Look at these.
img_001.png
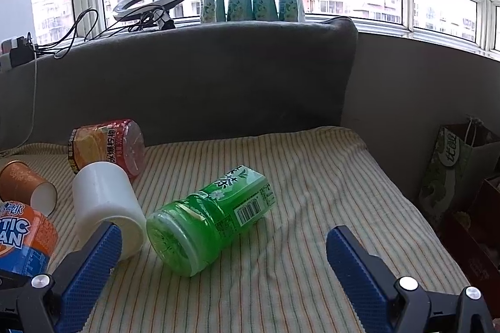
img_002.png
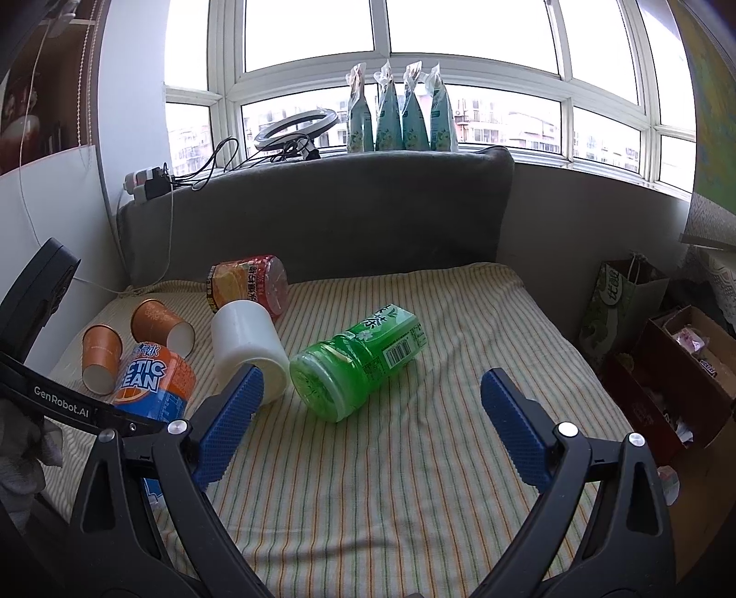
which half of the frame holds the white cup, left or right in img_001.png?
left
